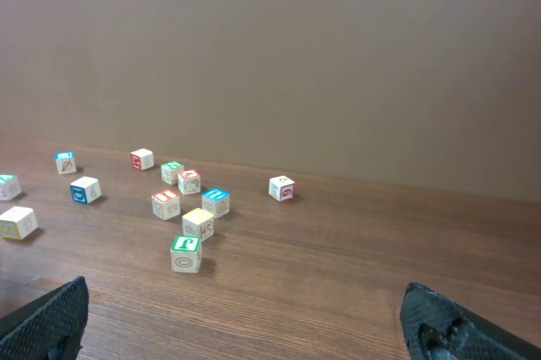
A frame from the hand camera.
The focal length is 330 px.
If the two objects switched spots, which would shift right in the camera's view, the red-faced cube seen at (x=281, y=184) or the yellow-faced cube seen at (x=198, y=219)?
the yellow-faced cube
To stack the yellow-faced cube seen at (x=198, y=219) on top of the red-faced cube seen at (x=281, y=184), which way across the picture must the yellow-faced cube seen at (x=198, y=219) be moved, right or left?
right
